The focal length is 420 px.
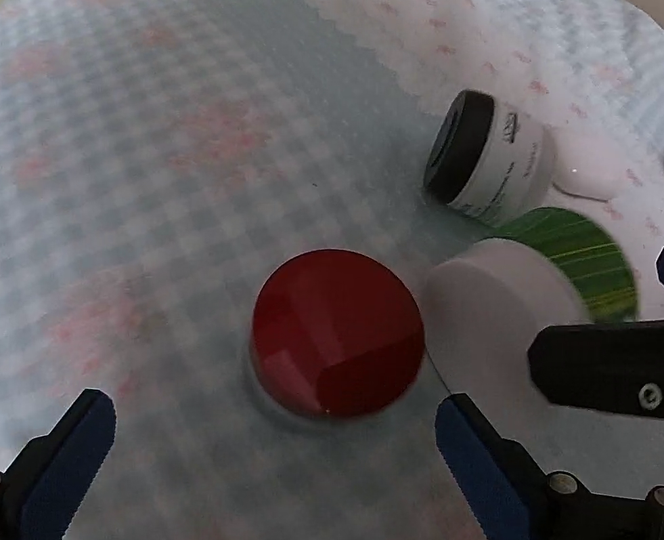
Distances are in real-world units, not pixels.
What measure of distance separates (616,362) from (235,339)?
0.386 ft

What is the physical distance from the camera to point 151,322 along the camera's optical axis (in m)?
0.139

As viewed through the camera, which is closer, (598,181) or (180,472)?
(180,472)

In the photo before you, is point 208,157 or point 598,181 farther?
point 598,181

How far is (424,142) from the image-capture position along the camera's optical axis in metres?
0.199

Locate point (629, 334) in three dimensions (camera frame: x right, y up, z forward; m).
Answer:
(0.059, -0.012, 0.066)

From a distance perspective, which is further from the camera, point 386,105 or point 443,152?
point 386,105

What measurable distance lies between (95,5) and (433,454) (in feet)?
1.140

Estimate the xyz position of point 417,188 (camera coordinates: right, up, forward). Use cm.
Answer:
(3.9, 3.7, 18.5)

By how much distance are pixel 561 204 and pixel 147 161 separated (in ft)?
0.694

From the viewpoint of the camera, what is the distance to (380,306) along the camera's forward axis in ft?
0.391

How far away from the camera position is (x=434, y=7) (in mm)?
269

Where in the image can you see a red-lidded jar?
(337, 341)

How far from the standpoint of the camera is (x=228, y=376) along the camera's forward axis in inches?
5.34

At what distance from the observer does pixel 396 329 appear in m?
0.118

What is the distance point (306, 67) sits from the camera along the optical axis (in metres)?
0.212

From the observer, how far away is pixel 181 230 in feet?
0.515

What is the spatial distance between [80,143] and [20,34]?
162 millimetres
